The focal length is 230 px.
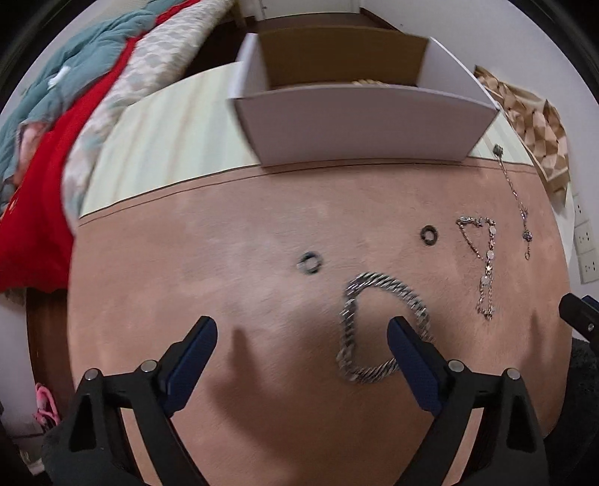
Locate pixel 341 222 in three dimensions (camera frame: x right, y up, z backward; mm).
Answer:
(27, 20, -151)

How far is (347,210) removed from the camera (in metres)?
0.154

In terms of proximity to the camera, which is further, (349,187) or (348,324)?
(349,187)

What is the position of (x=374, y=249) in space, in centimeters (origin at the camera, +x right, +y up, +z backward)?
(4.8, 0.3, -14.5)

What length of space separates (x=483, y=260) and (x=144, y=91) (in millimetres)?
531

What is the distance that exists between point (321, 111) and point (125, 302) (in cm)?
20.7

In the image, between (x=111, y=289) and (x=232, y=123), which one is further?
(x=232, y=123)

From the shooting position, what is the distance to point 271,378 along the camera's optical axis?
12.8 cm

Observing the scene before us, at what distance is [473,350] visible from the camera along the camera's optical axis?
11.9 cm

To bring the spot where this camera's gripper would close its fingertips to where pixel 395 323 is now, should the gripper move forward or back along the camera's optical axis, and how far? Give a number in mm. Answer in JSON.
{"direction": "back", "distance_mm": 30}

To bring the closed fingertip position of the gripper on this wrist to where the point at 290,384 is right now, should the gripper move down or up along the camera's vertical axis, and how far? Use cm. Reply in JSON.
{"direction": "down", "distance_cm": 4.7}

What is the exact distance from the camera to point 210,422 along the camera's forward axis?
121 millimetres

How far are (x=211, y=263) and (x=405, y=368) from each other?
0.135 meters

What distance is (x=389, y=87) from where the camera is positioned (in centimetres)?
9.5

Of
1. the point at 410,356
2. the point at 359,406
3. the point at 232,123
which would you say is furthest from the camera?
the point at 232,123

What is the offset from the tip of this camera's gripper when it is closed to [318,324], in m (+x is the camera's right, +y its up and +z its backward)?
(0.011, -0.009, -0.005)

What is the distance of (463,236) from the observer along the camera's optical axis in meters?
0.141

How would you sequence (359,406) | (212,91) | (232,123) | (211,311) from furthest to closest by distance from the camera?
(212,91) → (232,123) → (211,311) → (359,406)

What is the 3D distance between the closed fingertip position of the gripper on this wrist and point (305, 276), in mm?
24

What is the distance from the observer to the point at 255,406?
124mm

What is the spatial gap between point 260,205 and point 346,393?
0.459 ft

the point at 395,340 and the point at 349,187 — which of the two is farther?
the point at 349,187

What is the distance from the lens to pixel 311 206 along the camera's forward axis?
0.514ft

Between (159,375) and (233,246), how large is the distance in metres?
0.105

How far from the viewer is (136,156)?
194 mm

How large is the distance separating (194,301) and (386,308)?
12.9 centimetres

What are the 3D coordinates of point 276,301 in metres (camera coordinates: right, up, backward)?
(-0.016, -0.030, -0.142)
